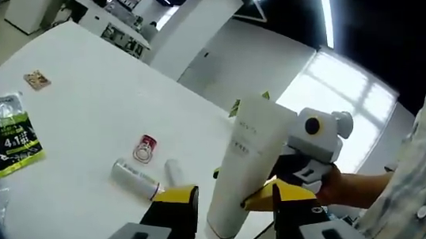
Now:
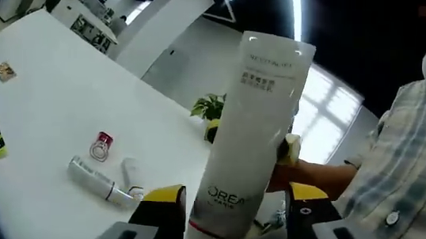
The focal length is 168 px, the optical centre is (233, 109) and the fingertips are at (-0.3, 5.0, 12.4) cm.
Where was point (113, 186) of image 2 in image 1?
[158, 187]
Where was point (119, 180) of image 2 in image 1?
[164, 181]
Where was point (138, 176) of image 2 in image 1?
[182, 177]
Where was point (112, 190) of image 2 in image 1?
[157, 190]
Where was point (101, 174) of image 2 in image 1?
[146, 175]
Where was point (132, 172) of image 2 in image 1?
[177, 173]
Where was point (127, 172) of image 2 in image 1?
[171, 173]
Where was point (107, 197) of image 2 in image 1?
[151, 197]
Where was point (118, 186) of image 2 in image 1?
[163, 186]
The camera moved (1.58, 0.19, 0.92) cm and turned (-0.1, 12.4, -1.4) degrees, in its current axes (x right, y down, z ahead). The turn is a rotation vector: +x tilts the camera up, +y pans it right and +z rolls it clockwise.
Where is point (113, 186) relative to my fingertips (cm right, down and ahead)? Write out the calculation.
In image 1: (158, 187)
Lens distortion: too large to triangulate
Depth by eye ≈ 19.7 cm
Right of the camera ≈ -19.3 cm
Down from the camera ≈ 12.3 cm
From the fingertips = (right, down, depth) − fingertips = (-19.3, 12.3, 19.7) − (-0.3, 5.0, 12.4) = (-19.0, 7.3, 7.3) cm
Between the fingers? no
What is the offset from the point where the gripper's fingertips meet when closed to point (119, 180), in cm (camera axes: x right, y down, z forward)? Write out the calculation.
In image 1: (164, 181)
Lens distortion: too large to triangulate
Depth by eye ≈ 24.8 cm
Right of the camera ≈ -22.0 cm
Down from the camera ≈ 13.8 cm
From the fingertips = (right, down, depth) − fingertips = (-22.0, 13.8, 24.8) − (-0.3, 5.0, 12.4) = (-21.7, 8.8, 12.4) cm
Between the fingers? no
